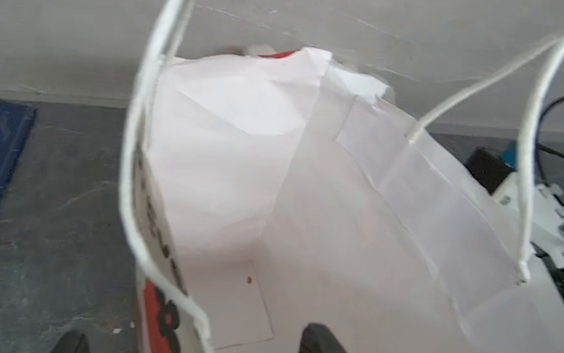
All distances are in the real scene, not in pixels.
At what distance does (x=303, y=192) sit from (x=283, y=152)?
0.036 m

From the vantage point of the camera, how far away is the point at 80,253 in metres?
0.413

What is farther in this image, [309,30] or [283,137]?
[309,30]

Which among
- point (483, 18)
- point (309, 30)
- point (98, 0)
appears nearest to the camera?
point (98, 0)

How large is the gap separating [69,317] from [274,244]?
0.653ft

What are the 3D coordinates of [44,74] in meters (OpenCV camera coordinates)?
(-0.318, -0.126, 0.510)

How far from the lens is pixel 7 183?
0.421 meters

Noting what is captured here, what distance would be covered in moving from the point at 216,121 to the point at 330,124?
3.21 inches

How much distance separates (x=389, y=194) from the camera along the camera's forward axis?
295 mm

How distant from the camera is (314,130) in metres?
0.331

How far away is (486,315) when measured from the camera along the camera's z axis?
0.837 feet

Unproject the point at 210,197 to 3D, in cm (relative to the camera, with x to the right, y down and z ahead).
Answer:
(-6.3, 1.5, 36.4)

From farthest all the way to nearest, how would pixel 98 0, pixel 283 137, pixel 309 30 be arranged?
pixel 309 30, pixel 98 0, pixel 283 137

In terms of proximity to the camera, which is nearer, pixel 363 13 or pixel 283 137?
pixel 283 137

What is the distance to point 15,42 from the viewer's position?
0.469m

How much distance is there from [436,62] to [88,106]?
1.591ft

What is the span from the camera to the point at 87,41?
49.0 centimetres

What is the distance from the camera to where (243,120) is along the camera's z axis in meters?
0.310

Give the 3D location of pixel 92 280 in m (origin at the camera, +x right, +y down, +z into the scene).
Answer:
(-0.186, 0.095, 0.403)

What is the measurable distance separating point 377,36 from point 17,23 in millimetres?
463

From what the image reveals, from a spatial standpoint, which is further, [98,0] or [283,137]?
[98,0]

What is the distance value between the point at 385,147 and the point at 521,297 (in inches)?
3.88

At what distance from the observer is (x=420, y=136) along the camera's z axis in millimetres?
276
